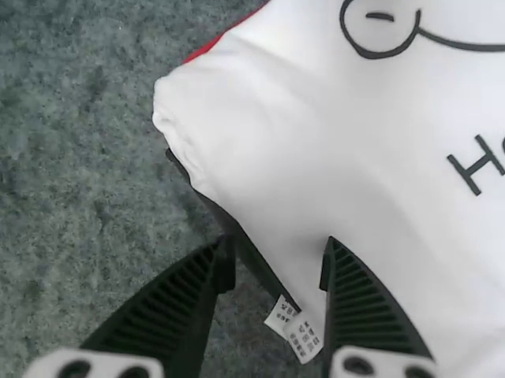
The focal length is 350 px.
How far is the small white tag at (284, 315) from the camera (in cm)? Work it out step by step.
Real span ≈ 1.3 cm
Opposite edges: (275, 331), (291, 305)
Apparent span = sqrt((291 - 275)^2 + (331 - 305)^2) = 31 px
Depth = focal length * real span / apparent span = 350 * 1.3 / 31 = 14.7 cm
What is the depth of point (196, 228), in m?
0.194
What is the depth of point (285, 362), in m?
0.197
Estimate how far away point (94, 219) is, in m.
0.191
